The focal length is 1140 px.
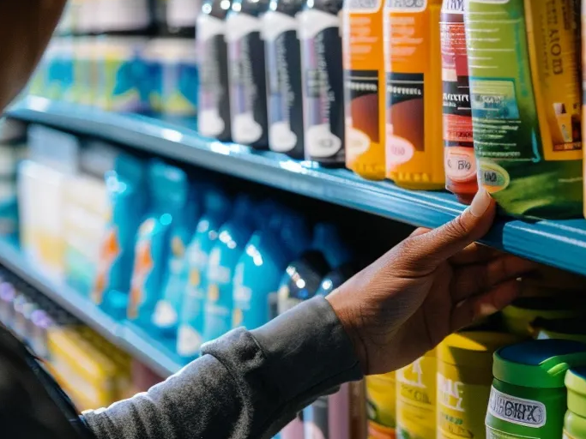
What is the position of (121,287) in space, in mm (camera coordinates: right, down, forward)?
(-359, 144, 2473)

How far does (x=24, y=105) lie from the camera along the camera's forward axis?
124 inches

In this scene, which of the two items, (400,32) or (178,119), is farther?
(178,119)

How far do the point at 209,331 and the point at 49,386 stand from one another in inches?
34.2

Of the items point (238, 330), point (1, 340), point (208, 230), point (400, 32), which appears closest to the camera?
point (1, 340)

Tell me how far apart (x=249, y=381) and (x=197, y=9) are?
92 cm

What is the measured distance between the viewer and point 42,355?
3.12 m

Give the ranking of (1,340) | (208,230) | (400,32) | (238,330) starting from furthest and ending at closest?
1. (208,230)
2. (238,330)
3. (400,32)
4. (1,340)

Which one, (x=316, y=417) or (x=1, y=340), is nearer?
(x=1, y=340)

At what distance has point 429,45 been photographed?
1.27m

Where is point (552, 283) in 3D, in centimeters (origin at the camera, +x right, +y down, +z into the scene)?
(34, 8, 147)

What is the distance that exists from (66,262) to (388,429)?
1.44m

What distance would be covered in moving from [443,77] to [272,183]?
0.53 m

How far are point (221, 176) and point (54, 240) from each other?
1.99 ft

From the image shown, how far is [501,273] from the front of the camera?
1.45m

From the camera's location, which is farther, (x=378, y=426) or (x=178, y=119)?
(x=178, y=119)

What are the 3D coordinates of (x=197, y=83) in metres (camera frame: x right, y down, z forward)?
(-0.18, -0.26, 2.20)

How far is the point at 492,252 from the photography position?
1483mm

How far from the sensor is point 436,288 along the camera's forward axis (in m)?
1.46

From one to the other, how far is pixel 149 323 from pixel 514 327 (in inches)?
43.3

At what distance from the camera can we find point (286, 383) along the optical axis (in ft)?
4.86

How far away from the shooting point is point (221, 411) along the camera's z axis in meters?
1.48

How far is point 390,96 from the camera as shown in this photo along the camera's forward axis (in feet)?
4.29
